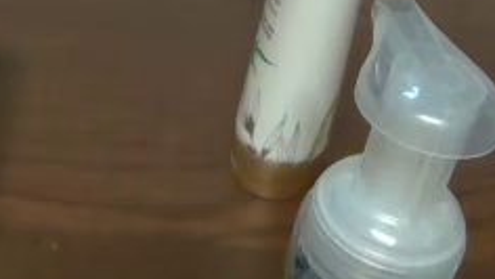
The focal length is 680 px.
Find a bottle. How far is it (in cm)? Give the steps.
Pixel: (378, 231)
Edges: (304, 201), (464, 242)
Size in pixels = √((464 − 304)² + (242 − 201)²) = 165 px
Physical size ≈ 4.2 cm
Depth = focal length × physical size ÷ size in pixels = 680 × 4.2 ÷ 165 = 17.3 cm
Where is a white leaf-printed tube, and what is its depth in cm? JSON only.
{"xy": [305, 34], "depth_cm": 30.3}
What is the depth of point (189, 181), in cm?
35.7
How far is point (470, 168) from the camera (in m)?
0.40
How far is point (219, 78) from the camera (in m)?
0.44
